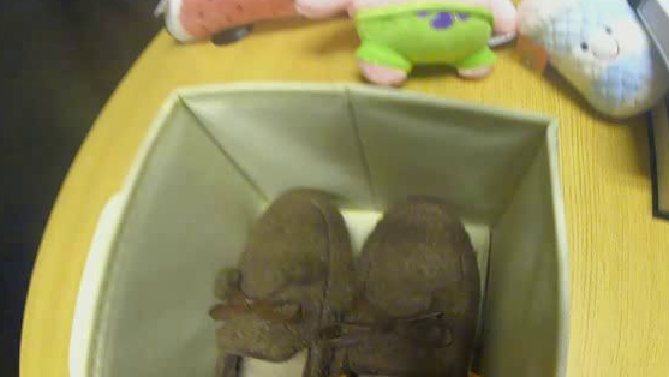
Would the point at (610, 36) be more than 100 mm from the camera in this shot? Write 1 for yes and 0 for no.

1

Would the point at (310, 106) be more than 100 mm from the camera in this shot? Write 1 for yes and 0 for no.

1

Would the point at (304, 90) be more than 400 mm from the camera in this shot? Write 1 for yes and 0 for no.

0

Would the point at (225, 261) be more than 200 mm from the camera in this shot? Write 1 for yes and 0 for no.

1

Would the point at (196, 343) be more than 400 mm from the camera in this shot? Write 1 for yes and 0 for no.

0

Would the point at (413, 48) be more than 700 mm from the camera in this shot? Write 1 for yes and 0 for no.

0

